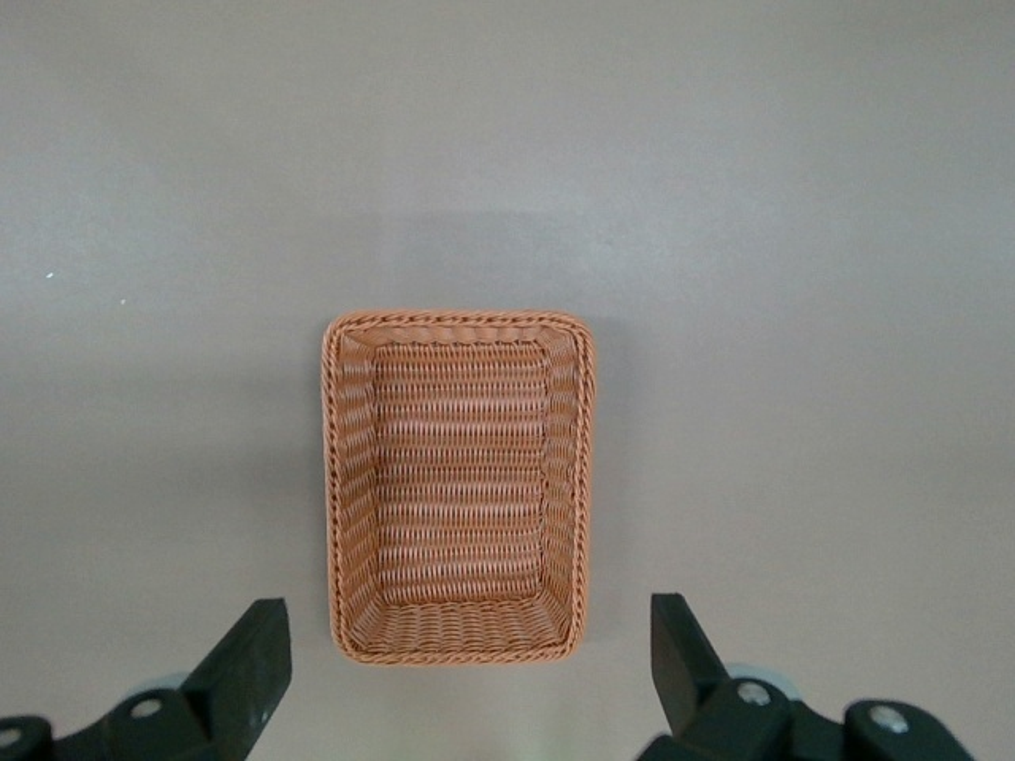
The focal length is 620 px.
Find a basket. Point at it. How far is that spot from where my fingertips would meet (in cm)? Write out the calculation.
Where the fingertips would meet: at (471, 606), depth ~ 16.4 cm
Basket: at (460, 411), depth ~ 61.4 cm
Ahead = object depth - fingertip depth = 61.4 - 16.4 = 45.0 cm
Right of the fingertips ~ -4.0 cm
Down from the fingertips ~ -3.1 cm
Straight-line distance = sqrt(ahead**2 + right**2 + down**2) = sqrt(45.0**2 + (-4.0)**2 + (-3.1)**2) = 45.3 cm
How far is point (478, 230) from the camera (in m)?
0.593
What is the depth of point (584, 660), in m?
0.660
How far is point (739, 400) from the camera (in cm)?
62.5
